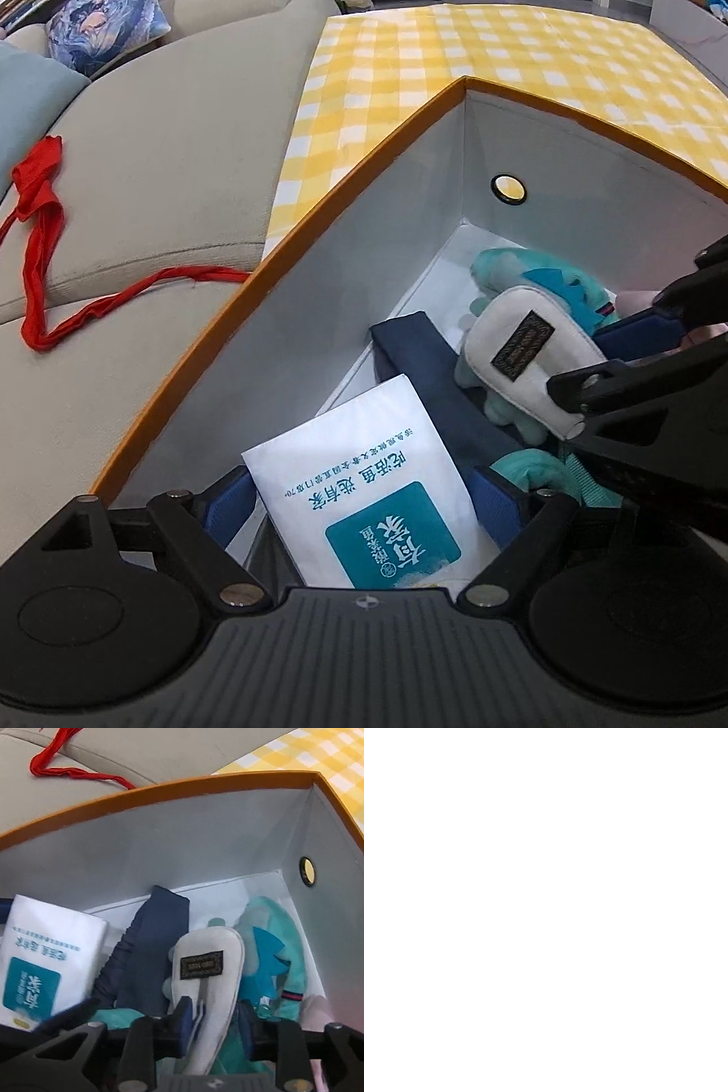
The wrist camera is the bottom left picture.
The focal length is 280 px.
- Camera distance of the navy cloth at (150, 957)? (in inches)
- 8.0 inches
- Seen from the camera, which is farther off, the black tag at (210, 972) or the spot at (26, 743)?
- the spot at (26, 743)
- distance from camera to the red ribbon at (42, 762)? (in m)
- 0.342 metres
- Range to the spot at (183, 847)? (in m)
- 0.194 metres
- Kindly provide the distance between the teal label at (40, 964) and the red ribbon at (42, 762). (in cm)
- 34.0 centimetres
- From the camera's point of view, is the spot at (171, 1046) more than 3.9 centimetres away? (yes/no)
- yes
